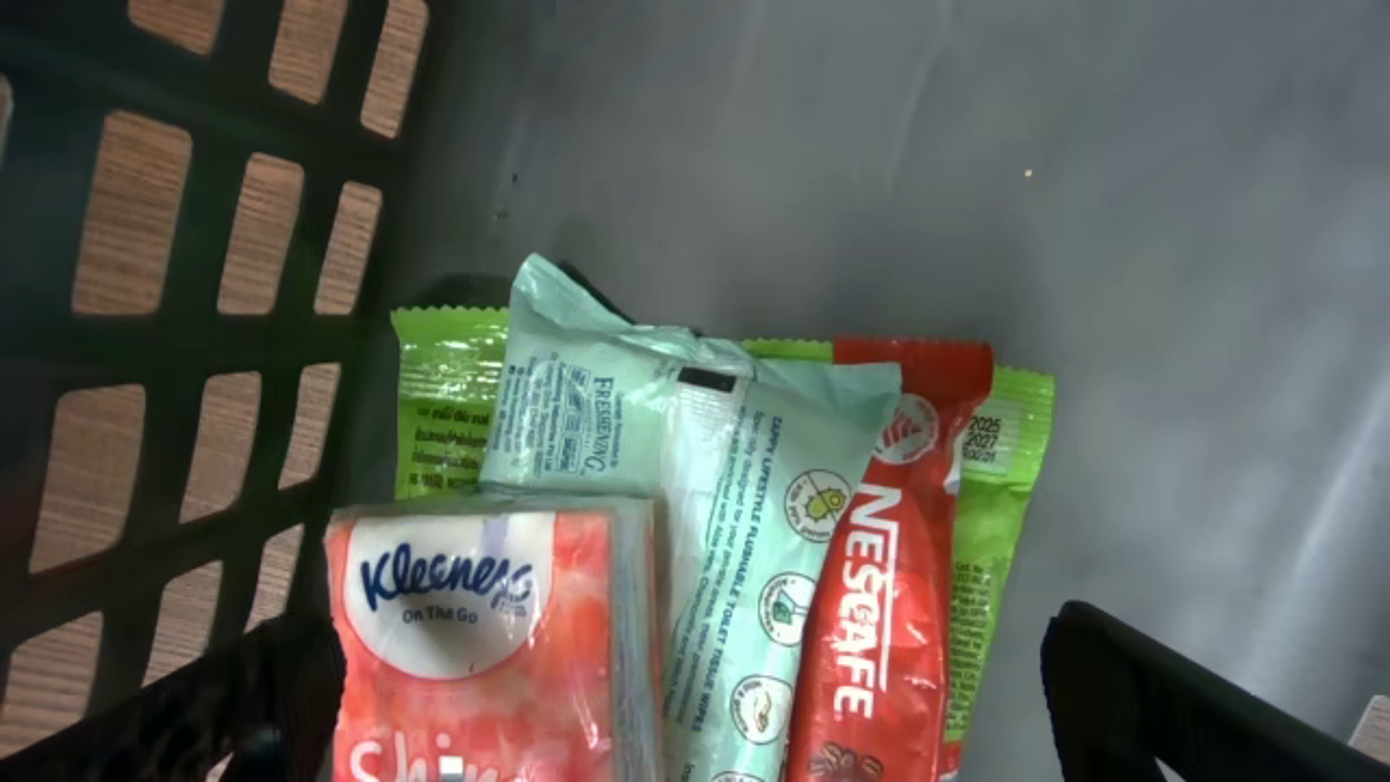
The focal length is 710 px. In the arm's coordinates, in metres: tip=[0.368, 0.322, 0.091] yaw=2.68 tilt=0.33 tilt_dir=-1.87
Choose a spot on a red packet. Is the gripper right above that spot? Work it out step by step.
Red packet: at (872, 685)
Going straight down, the gripper lands at: (703, 542)
Error right in the picture ≈ 0.033 m
Error up in the picture ≈ -0.029 m
Picture right, in the arm's axes = (cos(yaw), sin(yaw)) = (cos(2.68), sin(2.68)) = (-0.895, 0.445)
Picture up, in the arm's axes = (-sin(yaw), cos(yaw)) = (-0.445, -0.895)
Move = error right × picture right + error up × picture up = 0.033 × (-0.895, 0.445) + (-0.029) × (-0.445, -0.895) = (-0.017, 0.041) m
Goal = tip + move = (0.368, 0.322) + (-0.017, 0.041) = (0.351, 0.363) m
Distance to move = √((-0.017)² + 0.041²) = 0.044 m
Lined up (within 0.02 m)? 0.044 ≥ 0.02, so no
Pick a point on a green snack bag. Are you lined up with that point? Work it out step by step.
Green snack bag: at (1011, 424)
Going straight down, the gripper lands at: (703, 542)
Error right in the picture ≈ 0.065 m
Error up in the picture ≈ 0.020 m
Picture right, in the arm's axes = (cos(yaw), sin(yaw)) = (cos(2.68), sin(2.68)) = (-0.895, 0.445)
Picture up, in the arm's axes = (-sin(yaw), cos(yaw)) = (-0.445, -0.895)
Move = error right × picture right + error up × picture up = 0.065 × (-0.895, 0.445) + 0.020 × (-0.445, -0.895) = (-0.067, 0.011) m
Goal = tip + move = (0.368, 0.322) + (-0.067, 0.011) = (0.301, 0.333) m
Distance to move = √((-0.067)² + 0.011²) = 0.068 m
Lined up (within 0.02 m)? 0.068 ≥ 0.02, so no
